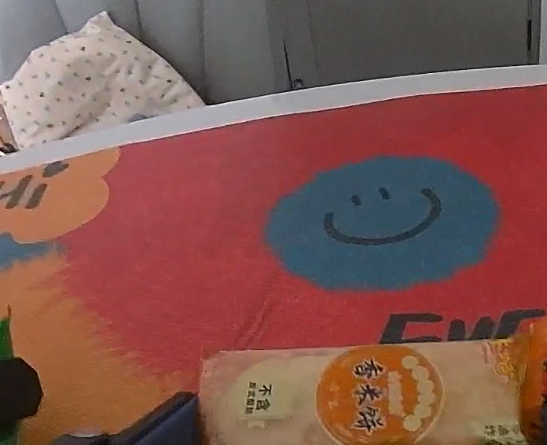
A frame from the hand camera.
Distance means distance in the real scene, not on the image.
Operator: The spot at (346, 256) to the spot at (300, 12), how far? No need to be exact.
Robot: 163 cm.
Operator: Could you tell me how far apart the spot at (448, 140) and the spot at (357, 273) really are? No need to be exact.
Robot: 10 cm.
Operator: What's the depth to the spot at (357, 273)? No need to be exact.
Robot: 21 cm.
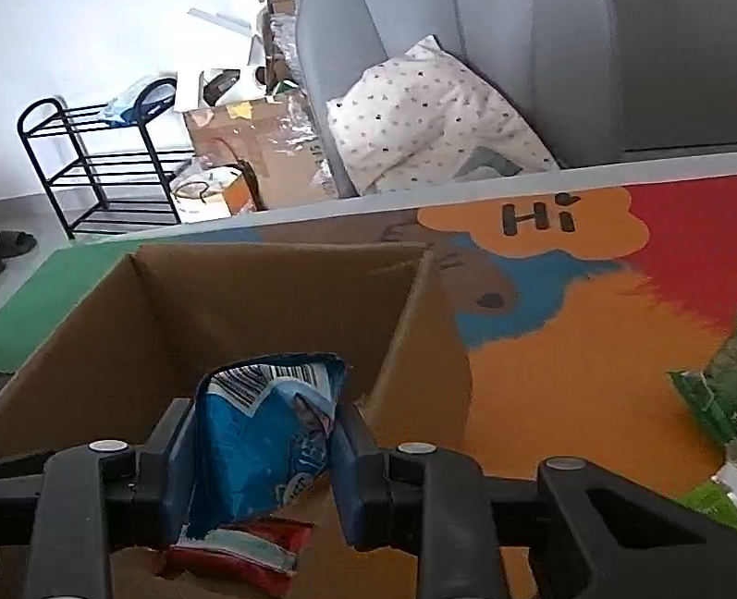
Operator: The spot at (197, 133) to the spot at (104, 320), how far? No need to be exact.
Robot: 162 cm.
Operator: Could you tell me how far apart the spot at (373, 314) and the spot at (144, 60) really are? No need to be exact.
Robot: 205 cm.
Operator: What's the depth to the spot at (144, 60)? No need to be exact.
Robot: 206 cm.
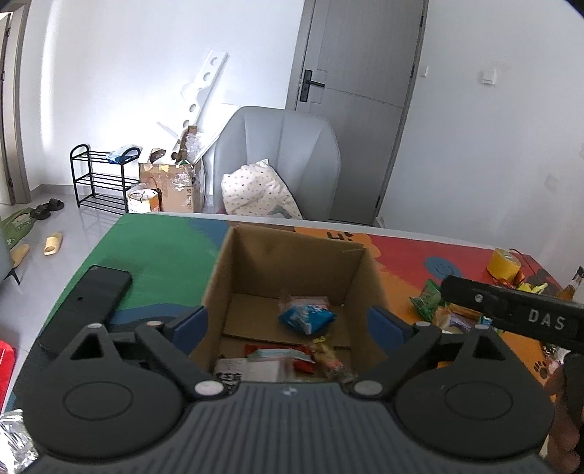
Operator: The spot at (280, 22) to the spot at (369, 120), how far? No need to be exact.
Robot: 95 cm.
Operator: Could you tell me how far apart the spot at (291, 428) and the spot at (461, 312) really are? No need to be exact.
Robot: 43 cm.
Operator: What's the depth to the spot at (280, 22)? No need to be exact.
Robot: 135 cm.
